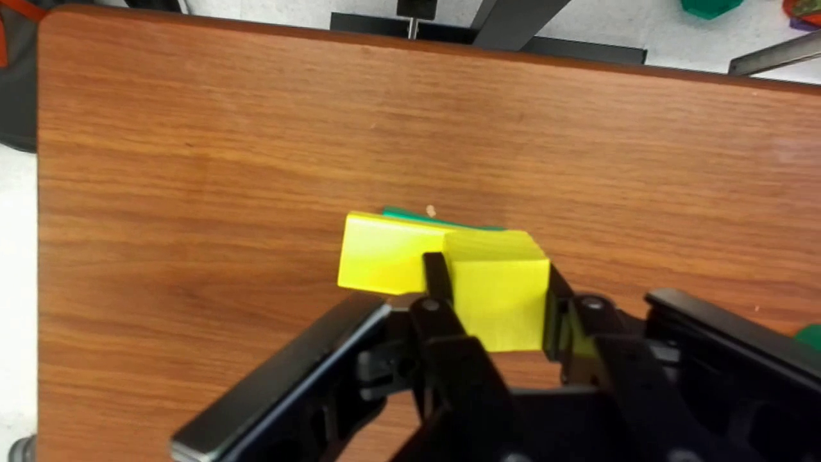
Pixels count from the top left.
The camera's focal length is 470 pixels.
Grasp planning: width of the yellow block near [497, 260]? 2.9 cm
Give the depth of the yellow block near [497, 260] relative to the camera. 14.5 cm
